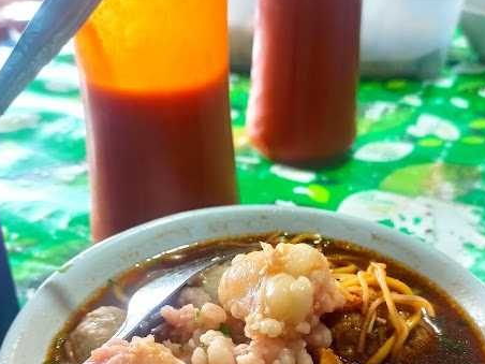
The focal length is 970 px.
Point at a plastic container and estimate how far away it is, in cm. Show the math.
Location: (388, 8)
Opposite edges: (230, 3), (459, 12)
Span in the image = √((459 - 230)² + (12 - 3)²) = 229 px
Physical span ≈ 20.3 cm
Distance = focal length · physical span / span in the image = 970 · 20.3 / 229 = 86.0 cm
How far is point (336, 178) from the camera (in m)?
0.713
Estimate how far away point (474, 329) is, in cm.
50.2
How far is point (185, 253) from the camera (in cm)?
55.1
